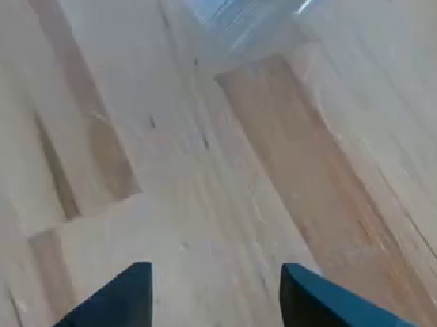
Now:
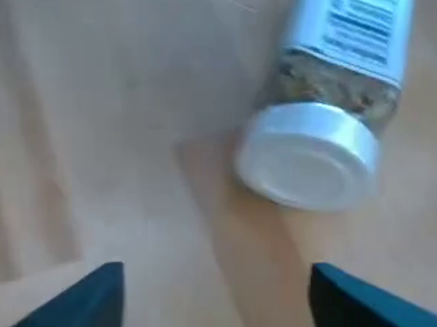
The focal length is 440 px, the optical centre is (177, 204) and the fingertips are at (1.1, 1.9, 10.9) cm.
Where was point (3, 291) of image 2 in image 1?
[69, 232]
